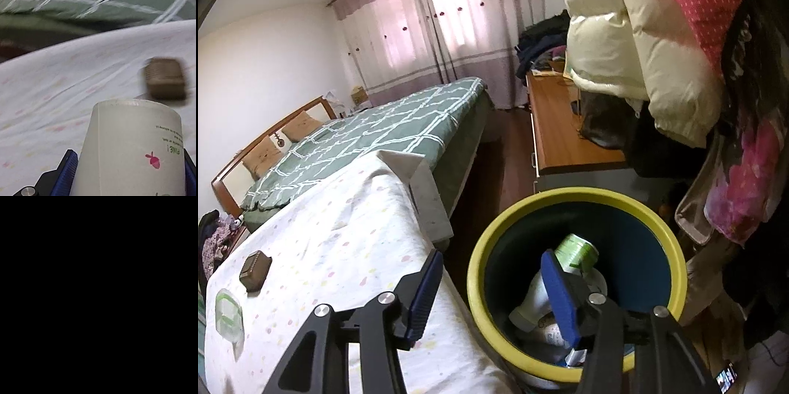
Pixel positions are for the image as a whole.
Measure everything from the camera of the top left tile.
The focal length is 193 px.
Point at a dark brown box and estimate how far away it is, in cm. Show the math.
Location: (166, 82)
Edge pixels: (143, 79), (186, 79)
Size in pixels = 186 - 143 = 43 px
Physical size ~ 6.2 cm
Distance from the camera = focal length * physical size / size in pixels = 193 * 6.2 / 43 = 27.8 cm
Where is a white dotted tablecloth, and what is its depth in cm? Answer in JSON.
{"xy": [31, 101], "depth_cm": 28.0}
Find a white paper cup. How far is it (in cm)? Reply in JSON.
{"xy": [125, 195], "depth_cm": 8.6}
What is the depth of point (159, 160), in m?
0.096
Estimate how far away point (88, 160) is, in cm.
10.2
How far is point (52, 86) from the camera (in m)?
0.292
